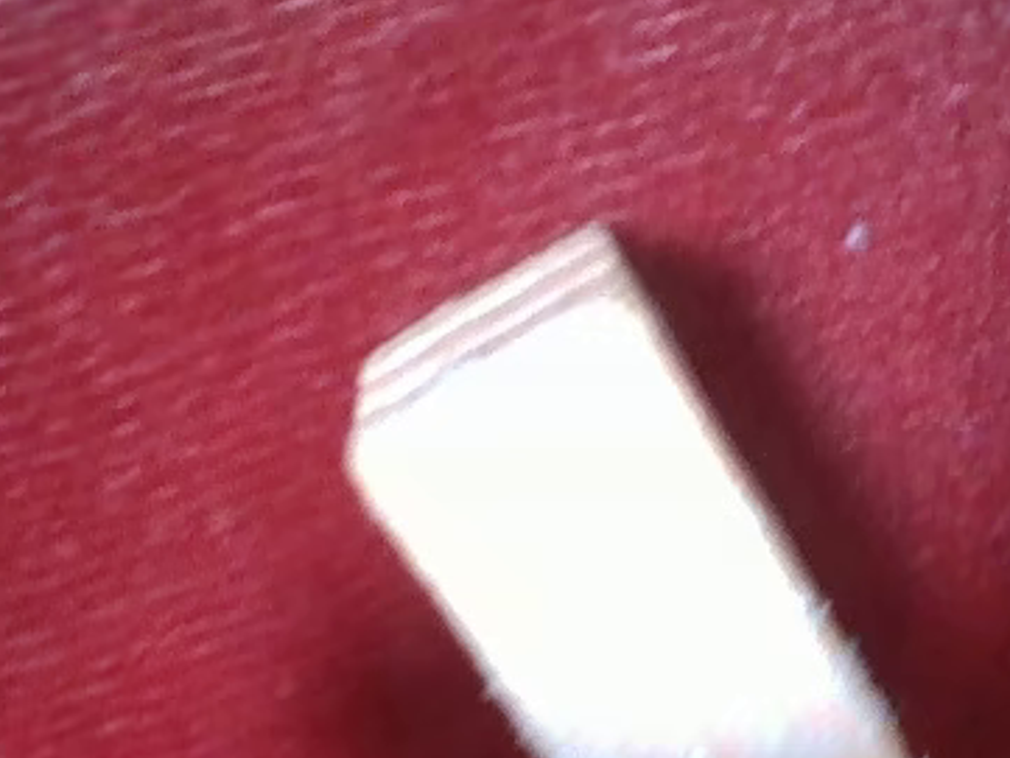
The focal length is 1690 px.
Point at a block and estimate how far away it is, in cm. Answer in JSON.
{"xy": [644, 611], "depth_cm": 14.3}
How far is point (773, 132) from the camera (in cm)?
16.4
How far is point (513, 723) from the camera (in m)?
0.18
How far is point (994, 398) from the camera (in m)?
0.17
